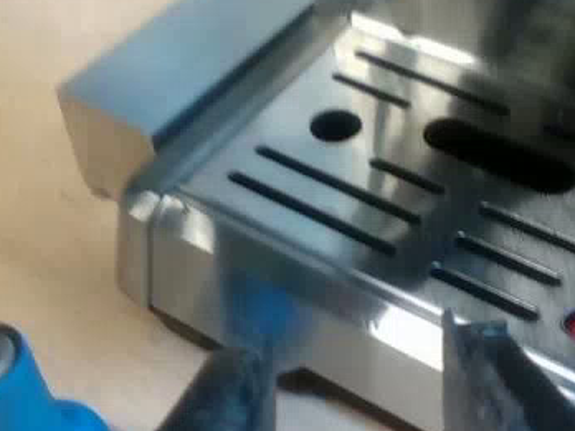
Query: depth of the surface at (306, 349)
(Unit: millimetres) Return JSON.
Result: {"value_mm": 323}
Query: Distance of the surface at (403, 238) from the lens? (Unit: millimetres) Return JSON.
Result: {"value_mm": 319}
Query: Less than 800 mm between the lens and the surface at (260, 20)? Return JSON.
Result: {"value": true}
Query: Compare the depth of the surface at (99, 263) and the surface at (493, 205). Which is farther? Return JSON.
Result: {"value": "surface at (99, 263)"}
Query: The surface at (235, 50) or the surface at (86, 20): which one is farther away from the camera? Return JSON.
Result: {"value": "surface at (86, 20)"}
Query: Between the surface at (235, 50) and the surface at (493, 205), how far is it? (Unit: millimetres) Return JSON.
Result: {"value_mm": 135}
